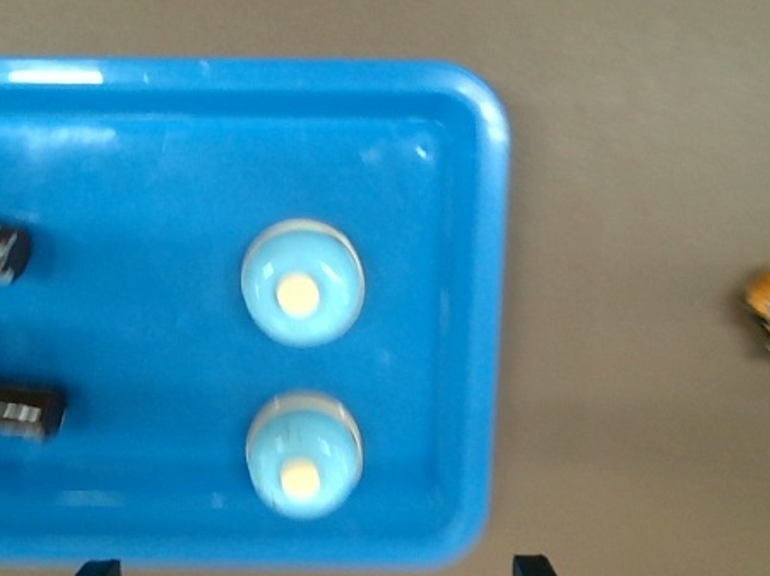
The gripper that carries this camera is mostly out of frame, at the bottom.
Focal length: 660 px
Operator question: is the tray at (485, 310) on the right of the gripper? yes
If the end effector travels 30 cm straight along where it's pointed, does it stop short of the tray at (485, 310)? no
